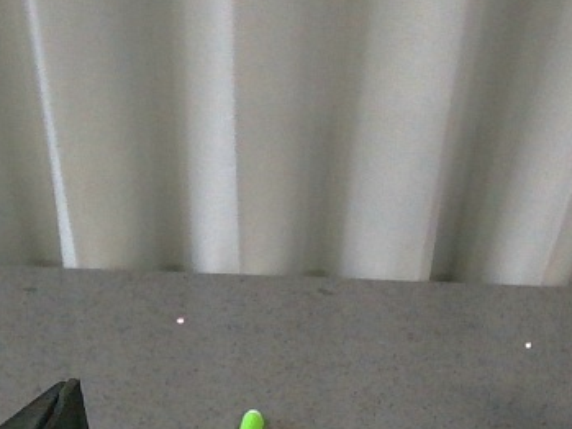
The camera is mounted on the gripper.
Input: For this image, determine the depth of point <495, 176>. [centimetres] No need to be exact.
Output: Approximately 65 centimetres.
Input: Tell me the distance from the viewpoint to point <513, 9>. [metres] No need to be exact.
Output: Depth: 0.57 metres.
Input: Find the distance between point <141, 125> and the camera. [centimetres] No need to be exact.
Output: Approximately 61 centimetres.
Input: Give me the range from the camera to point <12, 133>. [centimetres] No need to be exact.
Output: Depth: 63 centimetres.
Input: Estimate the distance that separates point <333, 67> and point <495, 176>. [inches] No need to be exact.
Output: Straight line: 8 inches.
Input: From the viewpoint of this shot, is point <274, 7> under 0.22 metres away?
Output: no
